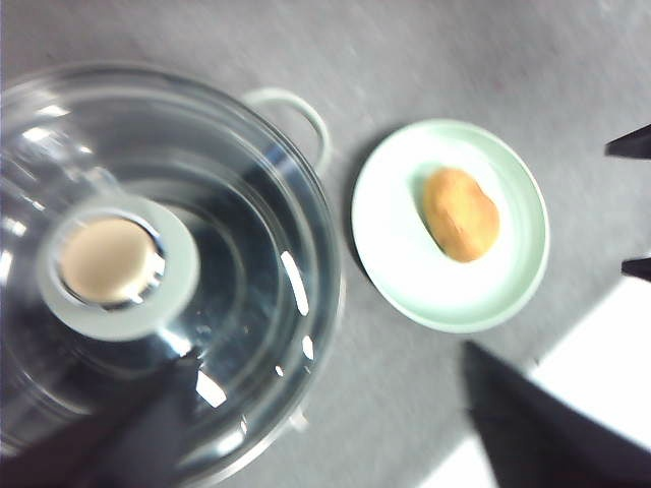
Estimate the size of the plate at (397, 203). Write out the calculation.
True size: about 20.8 cm
Opposite edges: (396, 131), (504, 320)
Apparent size = sqrt((504 - 396)^2 + (320 - 131)^2) = 218 px
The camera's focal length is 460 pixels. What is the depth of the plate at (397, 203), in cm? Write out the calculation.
Distance from the camera = focal length * true size / apparent size = 460 * 20.8 / 218 = 43.9 cm
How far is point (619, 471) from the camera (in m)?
0.068
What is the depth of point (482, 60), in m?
0.506
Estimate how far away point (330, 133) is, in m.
0.449
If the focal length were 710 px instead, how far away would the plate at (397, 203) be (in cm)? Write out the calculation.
Distance from the camera = focal length * true size / apparent size = 710 * 20.8 / 218 = 67.7 cm
